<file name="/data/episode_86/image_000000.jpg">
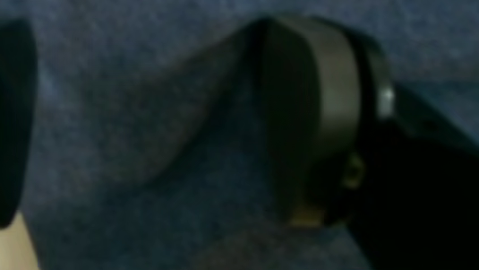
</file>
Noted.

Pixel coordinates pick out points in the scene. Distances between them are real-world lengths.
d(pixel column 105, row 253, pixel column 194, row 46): 5 cm
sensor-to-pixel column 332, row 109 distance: 8 cm
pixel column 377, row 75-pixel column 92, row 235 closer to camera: pixel column 377, row 75
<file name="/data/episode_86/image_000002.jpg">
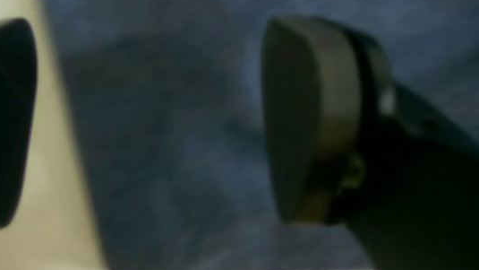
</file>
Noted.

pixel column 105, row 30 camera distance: 15 cm
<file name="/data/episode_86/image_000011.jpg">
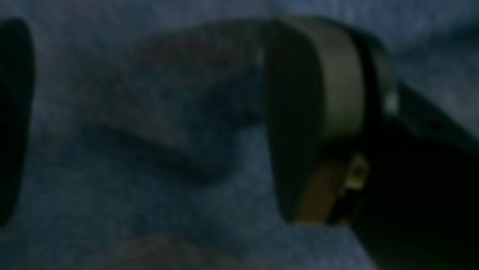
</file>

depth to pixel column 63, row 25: 10 cm
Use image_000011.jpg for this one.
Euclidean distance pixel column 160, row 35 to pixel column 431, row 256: 7 cm
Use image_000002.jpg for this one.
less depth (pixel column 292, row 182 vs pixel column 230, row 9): pixel column 292, row 182
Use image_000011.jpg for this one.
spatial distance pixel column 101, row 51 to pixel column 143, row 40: 1 cm
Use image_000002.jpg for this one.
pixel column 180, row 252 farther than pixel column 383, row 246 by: 7 cm
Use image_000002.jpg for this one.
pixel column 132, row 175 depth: 15 cm
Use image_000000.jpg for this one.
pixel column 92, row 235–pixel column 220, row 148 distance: 4 cm
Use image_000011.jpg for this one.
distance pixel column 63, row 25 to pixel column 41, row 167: 4 cm
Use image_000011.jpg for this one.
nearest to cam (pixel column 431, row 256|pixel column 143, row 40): pixel column 431, row 256
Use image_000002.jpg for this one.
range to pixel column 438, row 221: 8 cm
